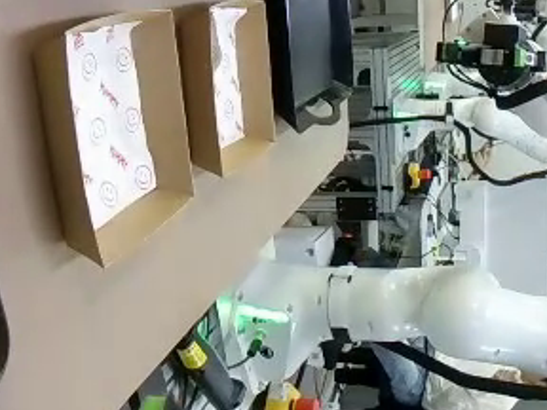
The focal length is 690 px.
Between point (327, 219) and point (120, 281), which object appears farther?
point (327, 219)

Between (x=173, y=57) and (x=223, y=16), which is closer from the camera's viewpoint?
(x=173, y=57)

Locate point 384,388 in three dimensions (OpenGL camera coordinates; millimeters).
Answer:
(545, -930, -3361)

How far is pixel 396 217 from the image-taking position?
2.741 meters

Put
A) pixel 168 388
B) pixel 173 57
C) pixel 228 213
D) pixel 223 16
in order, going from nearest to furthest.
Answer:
pixel 173 57, pixel 223 16, pixel 228 213, pixel 168 388

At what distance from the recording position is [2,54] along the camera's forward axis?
0.358m

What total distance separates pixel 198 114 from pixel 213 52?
54mm

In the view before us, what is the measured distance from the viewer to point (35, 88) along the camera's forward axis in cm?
38.6

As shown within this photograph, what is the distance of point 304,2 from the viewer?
33.28 inches

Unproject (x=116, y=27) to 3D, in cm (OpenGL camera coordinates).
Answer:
(-11.1, 12.1, -46.0)

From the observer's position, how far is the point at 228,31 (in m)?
0.622

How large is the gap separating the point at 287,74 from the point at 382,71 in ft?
6.345

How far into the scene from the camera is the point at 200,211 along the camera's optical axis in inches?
23.54

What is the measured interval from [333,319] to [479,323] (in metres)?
0.215

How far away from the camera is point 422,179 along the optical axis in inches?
103.71

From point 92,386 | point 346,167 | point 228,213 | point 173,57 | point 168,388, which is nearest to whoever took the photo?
point 92,386

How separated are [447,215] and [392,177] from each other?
43.6 centimetres

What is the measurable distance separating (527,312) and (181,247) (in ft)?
1.834

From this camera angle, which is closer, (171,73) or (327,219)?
(171,73)

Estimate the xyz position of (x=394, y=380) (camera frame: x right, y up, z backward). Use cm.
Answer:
(57.3, -86.1, -324.6)

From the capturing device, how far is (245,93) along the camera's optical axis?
2.216 feet

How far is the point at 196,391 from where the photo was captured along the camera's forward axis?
2.947 ft

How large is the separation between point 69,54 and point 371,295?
68.0 centimetres
